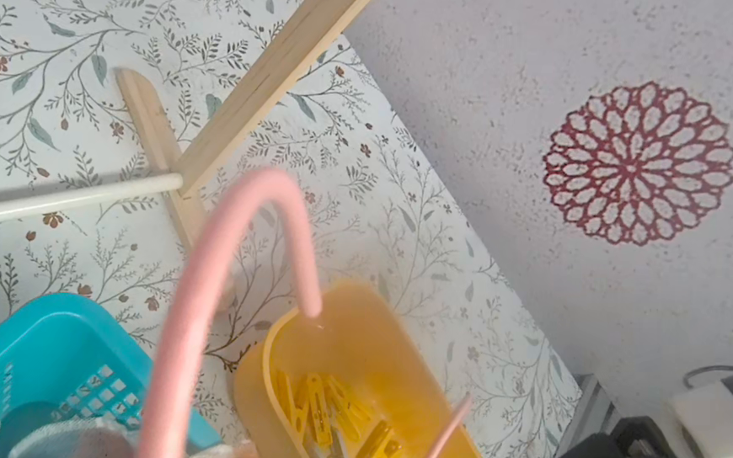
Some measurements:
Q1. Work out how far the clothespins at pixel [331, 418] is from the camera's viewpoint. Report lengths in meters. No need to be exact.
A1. Roughly 0.48 meters from the viewpoint.

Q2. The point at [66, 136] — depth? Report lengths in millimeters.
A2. It's 411 millimeters away.

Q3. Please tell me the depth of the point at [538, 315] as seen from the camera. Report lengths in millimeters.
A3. I'd say 830 millimeters.

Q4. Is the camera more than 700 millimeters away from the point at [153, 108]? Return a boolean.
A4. False

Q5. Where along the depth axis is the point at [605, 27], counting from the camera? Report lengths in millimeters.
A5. Approximately 698 millimeters.

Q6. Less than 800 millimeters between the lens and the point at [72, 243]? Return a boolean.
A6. True

